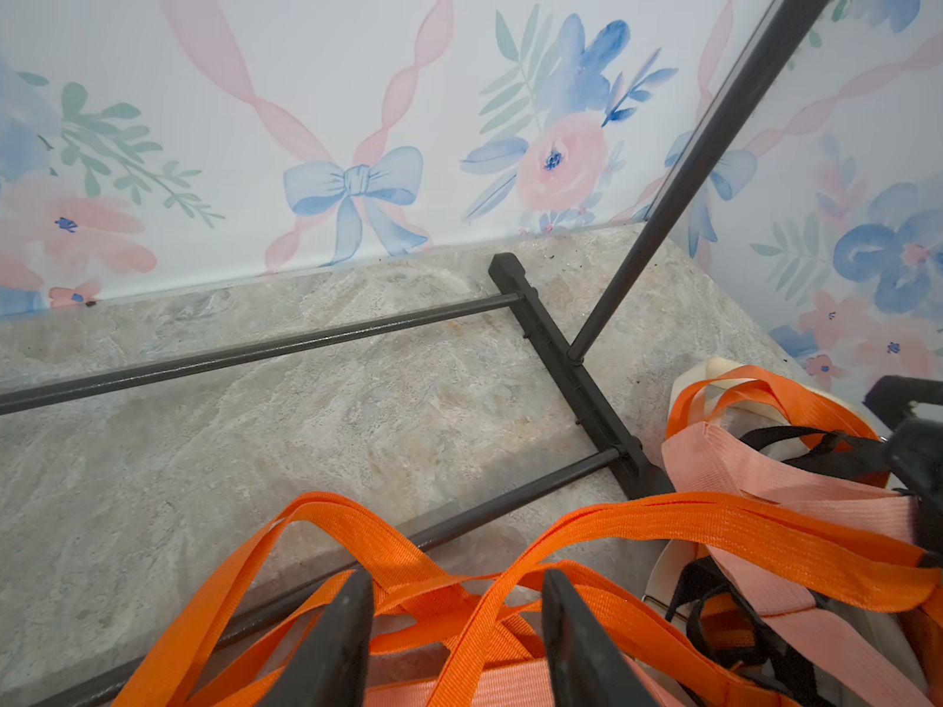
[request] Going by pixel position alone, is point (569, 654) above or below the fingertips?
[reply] Below
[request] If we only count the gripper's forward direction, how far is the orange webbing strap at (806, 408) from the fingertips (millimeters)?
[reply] 255 millimeters
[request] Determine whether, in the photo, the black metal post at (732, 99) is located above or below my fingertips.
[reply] Above
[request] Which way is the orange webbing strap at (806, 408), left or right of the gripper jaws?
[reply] Right
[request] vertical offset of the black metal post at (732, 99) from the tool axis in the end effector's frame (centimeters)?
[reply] Up 11.1 centimeters
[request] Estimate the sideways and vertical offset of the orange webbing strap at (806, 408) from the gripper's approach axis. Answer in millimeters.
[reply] Right 333 millimeters / down 121 millimeters
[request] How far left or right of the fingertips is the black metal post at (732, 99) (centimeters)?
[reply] Right 15.6 centimeters
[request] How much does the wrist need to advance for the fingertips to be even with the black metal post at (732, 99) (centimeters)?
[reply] 20.2 centimeters
